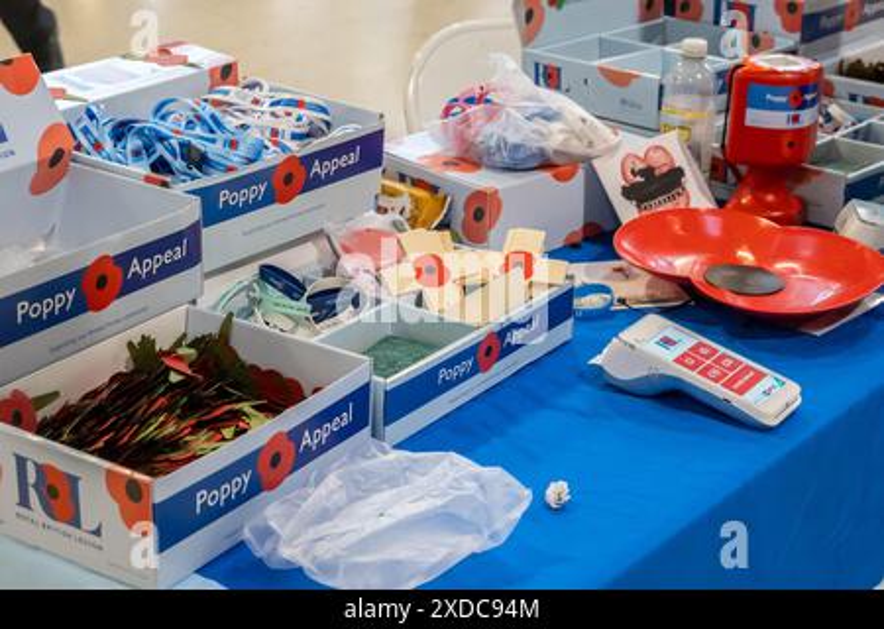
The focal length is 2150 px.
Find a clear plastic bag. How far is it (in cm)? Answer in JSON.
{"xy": [389, 519], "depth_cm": 189.2}
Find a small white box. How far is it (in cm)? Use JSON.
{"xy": [454, 358], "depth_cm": 209.6}
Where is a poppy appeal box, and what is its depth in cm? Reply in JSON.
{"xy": [260, 183], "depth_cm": 222.2}
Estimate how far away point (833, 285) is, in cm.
235.5
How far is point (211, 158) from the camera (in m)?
2.234
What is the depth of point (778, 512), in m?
2.132
